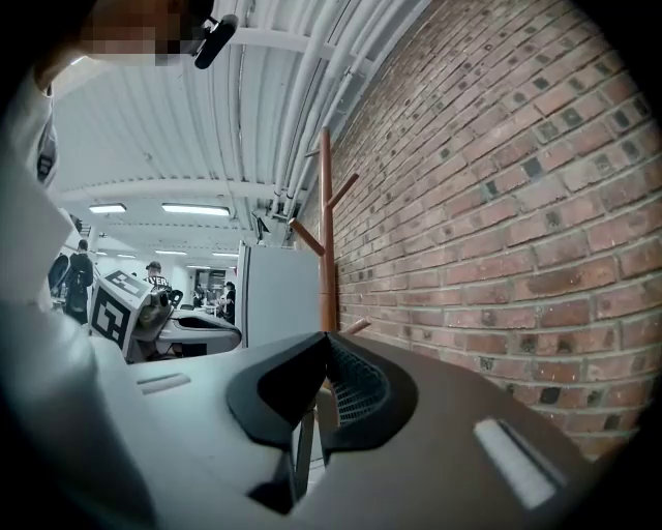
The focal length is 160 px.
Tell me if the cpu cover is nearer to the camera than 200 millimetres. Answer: can't see any cpu cover
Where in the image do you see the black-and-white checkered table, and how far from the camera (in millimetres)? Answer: can't see any black-and-white checkered table
Give the pixel coordinates of a rack. Answer: (x=328, y=229)
Estimate how far from the lens the point at (x=437, y=245) is. [millimetres] Answer: approximately 399 millimetres
